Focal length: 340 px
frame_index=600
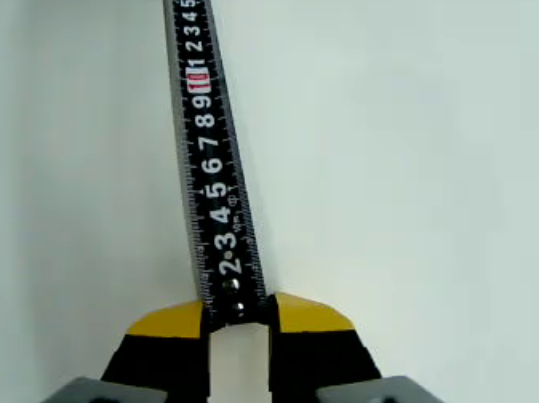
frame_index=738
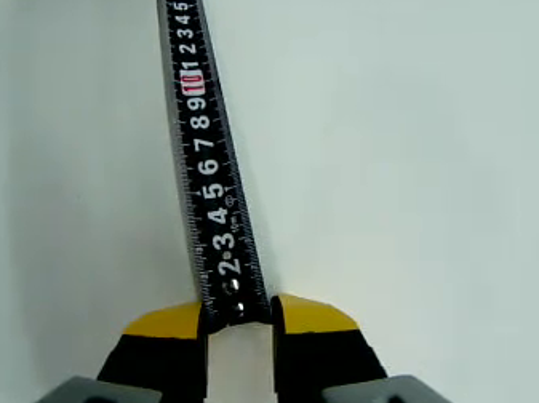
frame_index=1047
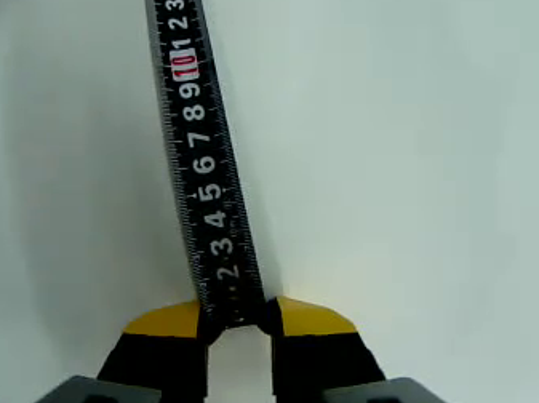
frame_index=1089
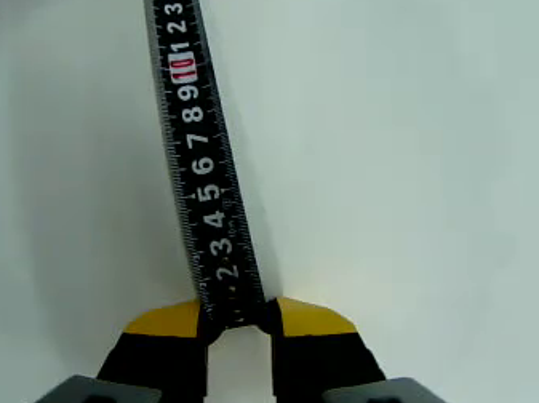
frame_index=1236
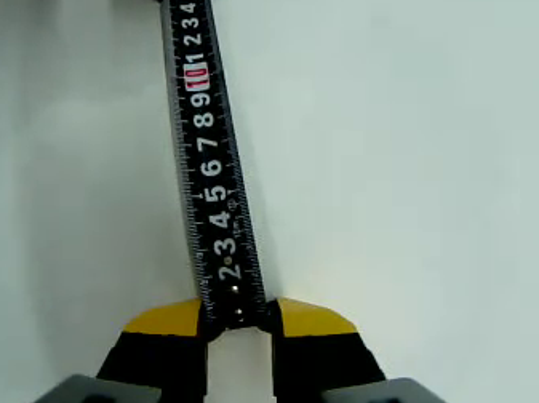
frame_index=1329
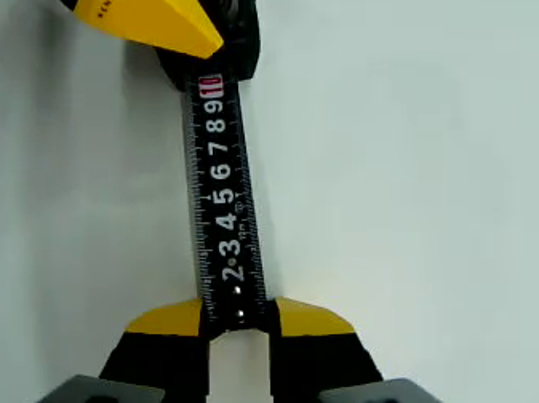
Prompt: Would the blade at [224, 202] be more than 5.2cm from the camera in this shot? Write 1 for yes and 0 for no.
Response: 1

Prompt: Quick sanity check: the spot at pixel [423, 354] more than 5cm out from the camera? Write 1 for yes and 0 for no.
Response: 1

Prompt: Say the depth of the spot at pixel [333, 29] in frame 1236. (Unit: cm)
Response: Around 14.7cm.

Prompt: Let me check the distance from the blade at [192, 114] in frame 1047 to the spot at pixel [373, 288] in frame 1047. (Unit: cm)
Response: Around 10.2cm.

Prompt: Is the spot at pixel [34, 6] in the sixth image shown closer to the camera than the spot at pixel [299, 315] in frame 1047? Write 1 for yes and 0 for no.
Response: 0

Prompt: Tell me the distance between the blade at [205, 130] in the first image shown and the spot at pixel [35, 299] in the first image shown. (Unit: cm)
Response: Around 11.8cm.

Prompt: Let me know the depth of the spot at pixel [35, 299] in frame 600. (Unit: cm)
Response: Around 13.1cm.

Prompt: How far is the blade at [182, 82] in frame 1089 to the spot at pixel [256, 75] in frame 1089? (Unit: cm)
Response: Around 3.3cm.

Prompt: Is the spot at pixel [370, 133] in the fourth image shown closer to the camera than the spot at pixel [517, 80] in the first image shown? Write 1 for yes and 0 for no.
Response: 1

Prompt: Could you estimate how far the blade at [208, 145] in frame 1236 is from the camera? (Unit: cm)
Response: Around 12.4cm.

